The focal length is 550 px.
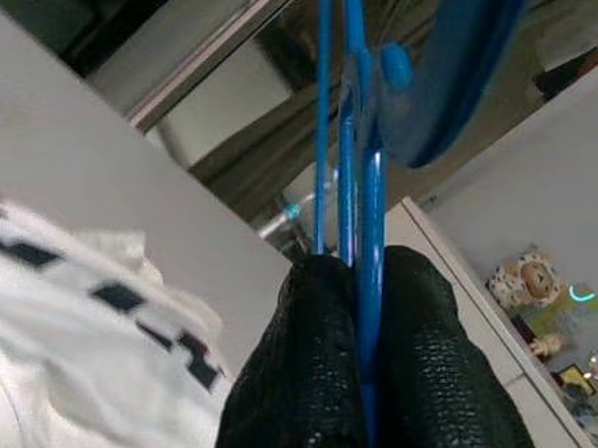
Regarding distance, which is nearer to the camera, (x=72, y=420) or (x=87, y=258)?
(x=72, y=420)

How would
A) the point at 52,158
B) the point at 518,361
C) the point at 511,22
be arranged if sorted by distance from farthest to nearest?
the point at 518,361, the point at 52,158, the point at 511,22

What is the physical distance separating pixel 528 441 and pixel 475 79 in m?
0.041

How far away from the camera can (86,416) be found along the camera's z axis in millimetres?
274

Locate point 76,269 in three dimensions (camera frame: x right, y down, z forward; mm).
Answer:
(-137, 28, 339)

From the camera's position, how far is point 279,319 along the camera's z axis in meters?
0.074

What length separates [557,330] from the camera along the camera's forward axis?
1.158 m

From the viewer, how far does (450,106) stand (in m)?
0.060

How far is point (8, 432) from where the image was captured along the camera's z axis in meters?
0.243

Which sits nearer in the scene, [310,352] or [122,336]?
[310,352]

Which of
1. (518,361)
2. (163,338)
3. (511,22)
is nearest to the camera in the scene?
(511,22)

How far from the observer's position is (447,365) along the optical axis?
6.5 centimetres

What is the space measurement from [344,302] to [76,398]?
0.778 ft

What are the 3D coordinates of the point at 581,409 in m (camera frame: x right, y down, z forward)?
(0.458, 0.302, 0.884)

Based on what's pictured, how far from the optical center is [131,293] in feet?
1.184

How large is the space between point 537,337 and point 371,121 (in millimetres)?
1203

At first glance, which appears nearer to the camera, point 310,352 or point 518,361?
point 310,352

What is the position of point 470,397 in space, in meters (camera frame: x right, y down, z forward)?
(0.019, 0.019, 0.061)

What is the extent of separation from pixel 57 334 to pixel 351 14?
22.4 cm

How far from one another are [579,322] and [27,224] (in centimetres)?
115.5

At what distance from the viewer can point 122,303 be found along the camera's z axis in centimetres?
33.9

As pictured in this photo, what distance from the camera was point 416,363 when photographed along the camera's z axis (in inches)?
2.59

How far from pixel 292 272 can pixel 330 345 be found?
0.068ft
